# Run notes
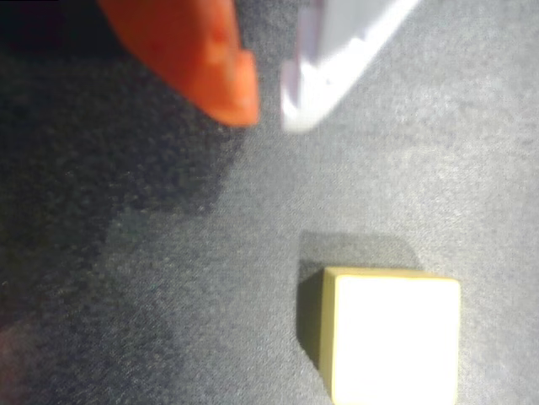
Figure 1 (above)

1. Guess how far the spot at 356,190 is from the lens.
12.7 centimeters.
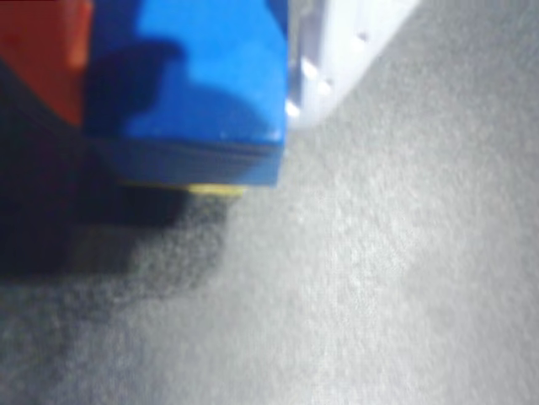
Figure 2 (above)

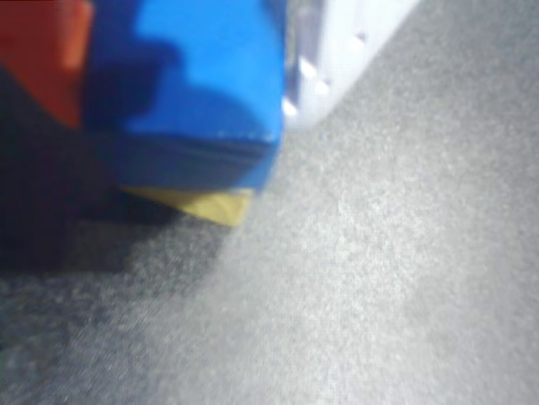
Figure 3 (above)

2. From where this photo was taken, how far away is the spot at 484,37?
10.4 centimeters.
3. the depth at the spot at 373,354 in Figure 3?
8.8 centimeters.
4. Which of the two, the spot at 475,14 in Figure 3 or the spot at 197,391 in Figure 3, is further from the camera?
The spot at 475,14 in Figure 3.
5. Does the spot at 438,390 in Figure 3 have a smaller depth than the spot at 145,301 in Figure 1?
Yes.
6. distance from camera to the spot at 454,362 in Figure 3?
9.0 centimeters.
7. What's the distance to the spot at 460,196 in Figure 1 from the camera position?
12.9 centimeters.
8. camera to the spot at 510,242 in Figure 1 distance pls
13.1 centimeters.
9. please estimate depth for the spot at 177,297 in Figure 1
12.2 centimeters.
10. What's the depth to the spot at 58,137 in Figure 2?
8.7 centimeters.
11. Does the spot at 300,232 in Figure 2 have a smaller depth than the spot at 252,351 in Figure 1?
Yes.
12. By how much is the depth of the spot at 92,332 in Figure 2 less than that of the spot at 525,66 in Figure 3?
2.1 centimeters.
